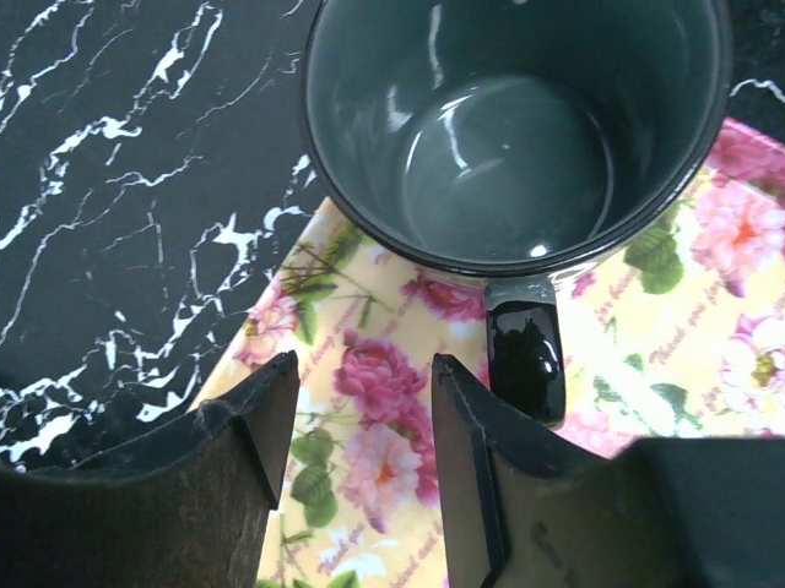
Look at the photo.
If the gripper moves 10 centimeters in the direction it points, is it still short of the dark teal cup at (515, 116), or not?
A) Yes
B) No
B)
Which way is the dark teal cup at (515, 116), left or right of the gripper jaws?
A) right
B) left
A)
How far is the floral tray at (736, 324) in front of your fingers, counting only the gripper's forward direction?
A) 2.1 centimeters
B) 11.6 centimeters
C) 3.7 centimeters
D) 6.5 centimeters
A)
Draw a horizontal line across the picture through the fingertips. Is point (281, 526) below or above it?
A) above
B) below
B)
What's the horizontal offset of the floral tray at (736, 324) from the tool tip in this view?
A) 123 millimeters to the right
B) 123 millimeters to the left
A)
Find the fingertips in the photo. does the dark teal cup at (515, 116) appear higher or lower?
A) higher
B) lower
A)
